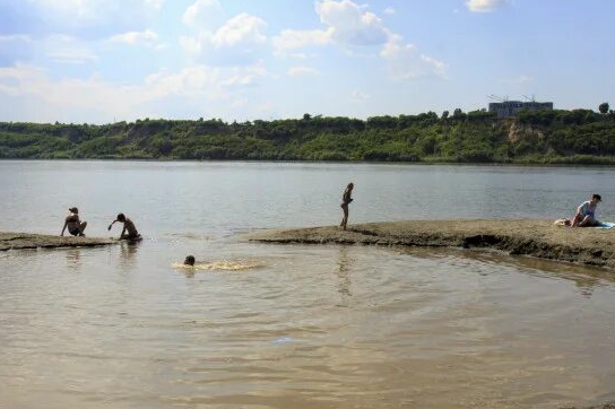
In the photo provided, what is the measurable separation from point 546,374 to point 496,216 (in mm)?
29469

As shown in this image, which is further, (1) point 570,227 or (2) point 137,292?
(1) point 570,227

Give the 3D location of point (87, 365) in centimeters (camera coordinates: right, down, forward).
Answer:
(-318, 233, 973)

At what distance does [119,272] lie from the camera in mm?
18008

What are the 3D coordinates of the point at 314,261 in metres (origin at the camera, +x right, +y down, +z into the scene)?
(0.19, 1.67, 20.27)

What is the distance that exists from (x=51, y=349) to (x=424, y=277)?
10.0 meters

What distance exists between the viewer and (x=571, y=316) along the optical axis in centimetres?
1393

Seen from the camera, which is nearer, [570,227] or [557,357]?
[557,357]

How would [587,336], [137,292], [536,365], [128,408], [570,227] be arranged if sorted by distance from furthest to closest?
[570,227] → [137,292] → [587,336] → [536,365] → [128,408]

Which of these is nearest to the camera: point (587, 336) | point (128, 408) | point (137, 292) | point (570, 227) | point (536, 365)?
point (128, 408)

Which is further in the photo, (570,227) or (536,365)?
(570,227)

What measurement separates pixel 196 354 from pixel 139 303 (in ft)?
13.5

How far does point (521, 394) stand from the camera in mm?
9198

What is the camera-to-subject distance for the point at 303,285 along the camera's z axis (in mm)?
16362

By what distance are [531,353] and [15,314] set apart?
30.1 ft

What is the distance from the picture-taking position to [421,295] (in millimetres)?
15415

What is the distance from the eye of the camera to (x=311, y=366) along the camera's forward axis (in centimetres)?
1001

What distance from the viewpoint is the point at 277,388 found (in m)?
8.97

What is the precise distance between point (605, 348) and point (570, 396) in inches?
112

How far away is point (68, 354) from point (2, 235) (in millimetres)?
13661

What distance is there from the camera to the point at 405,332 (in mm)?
12183

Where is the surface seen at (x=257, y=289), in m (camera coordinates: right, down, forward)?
(-1.14, 1.93, 15.62)

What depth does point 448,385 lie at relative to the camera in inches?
370
